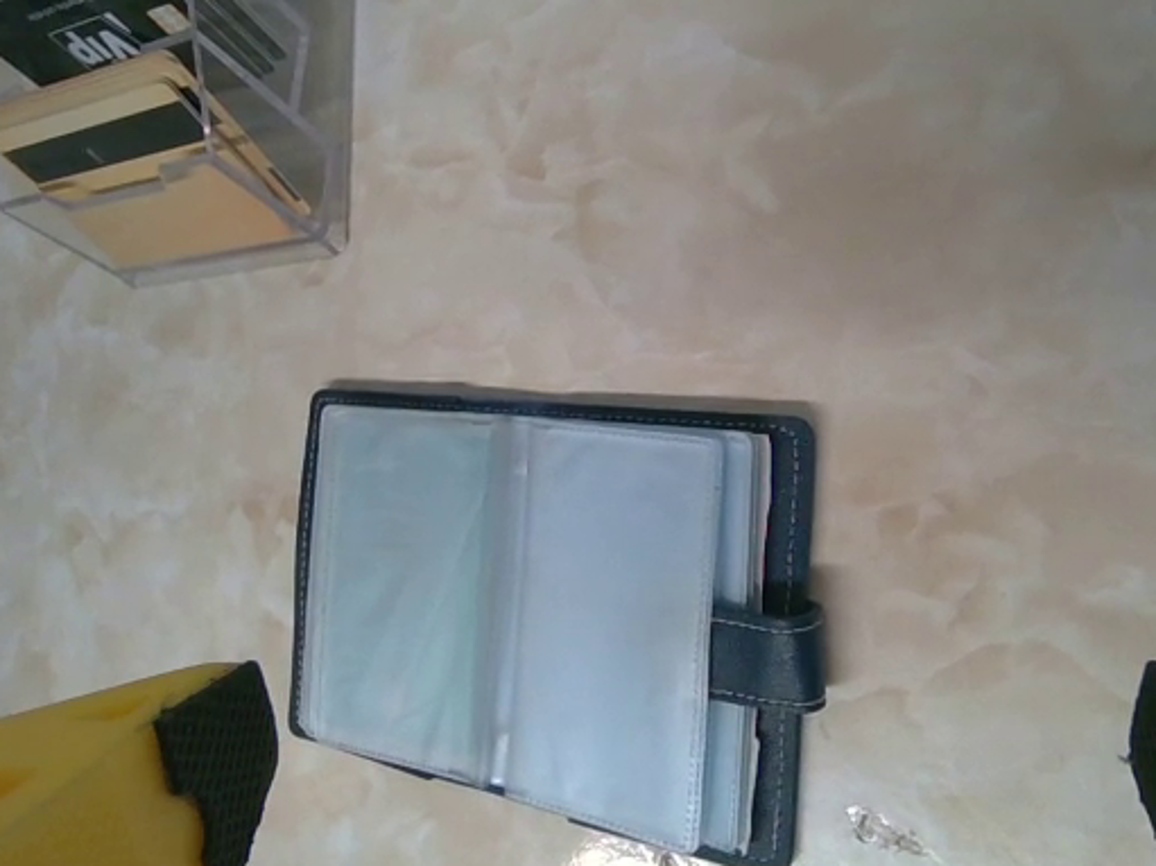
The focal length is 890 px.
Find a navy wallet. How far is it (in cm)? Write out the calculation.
Position in the image: (530, 620)
Opposite edges: (550, 809), (573, 396)
Apparent size = √((573 − 550)² + (809 − 396)²) = 414 px
Actual size ≈ 10.2 cm
Depth = focal length × actual size ÷ apparent size = 890 × 10.2 ÷ 414 = 21.9 cm
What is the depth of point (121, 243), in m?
0.295
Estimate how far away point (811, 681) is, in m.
0.192
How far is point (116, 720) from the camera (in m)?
0.076
